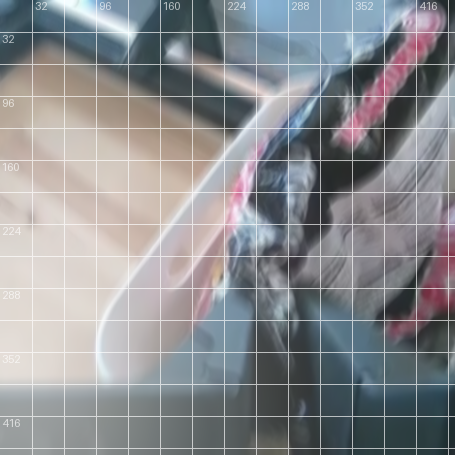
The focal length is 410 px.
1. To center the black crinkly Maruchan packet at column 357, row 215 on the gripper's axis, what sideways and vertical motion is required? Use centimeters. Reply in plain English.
The alignment correction needed for the black crinkly Maruchan packet at column 357, row 215 in the end effector's frame is 2.0 centimetres to the right and 2.2 centimetres up.
